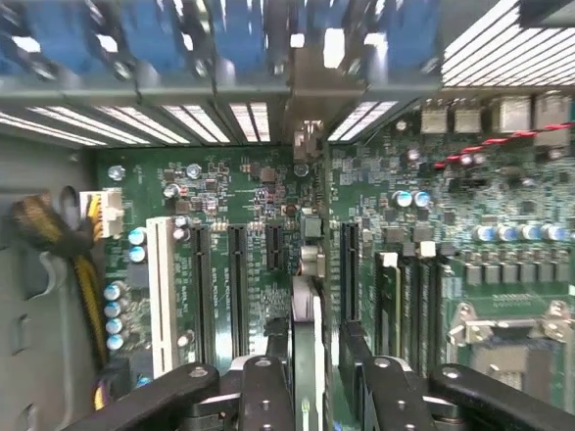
- How far does pixel (264, 296) lie from the point of view of this shot? No need to be exact. Don't use digits.
- twenty-two centimetres
- Can you tell me whether pixel (434, 139) or pixel (32, 144) is closer to the camera?
- pixel (32, 144)
- Depth to pixel (130, 320), please. No need to be exact. Don't use digits.
- twenty-one centimetres
- Depth of pixel (381, 407) from the viewer? No need to be exact. Don't use digits.
- eight centimetres
- Give the depth of pixel (210, 114) relative to the camera. No need to be exact. Don't use digits.
- thirteen centimetres
